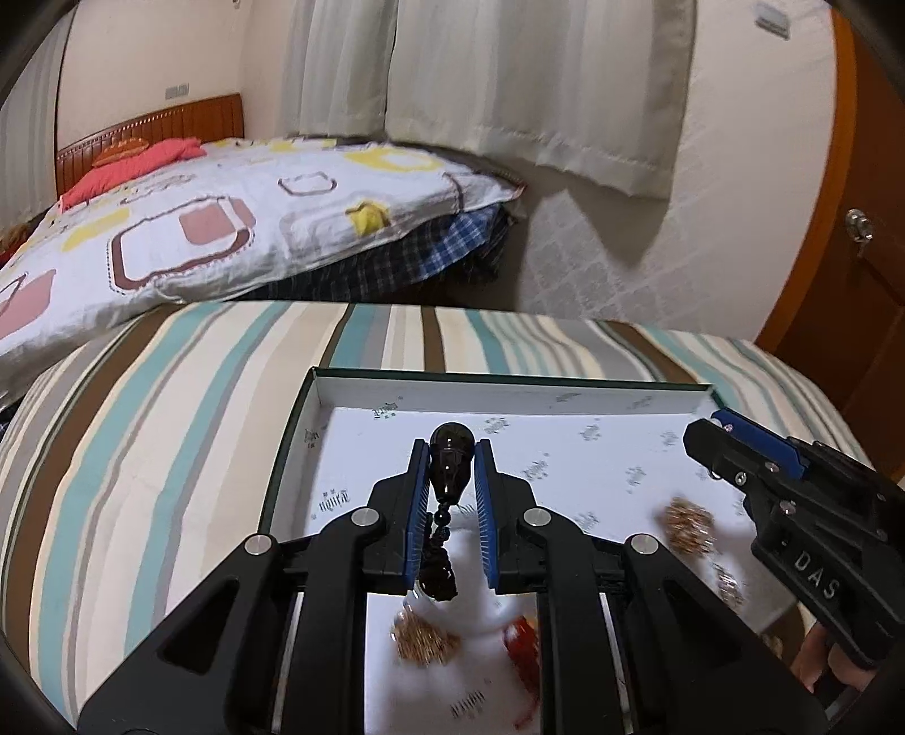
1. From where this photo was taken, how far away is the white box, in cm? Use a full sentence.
In this image, the depth of the white box is roughly 22.6 cm.
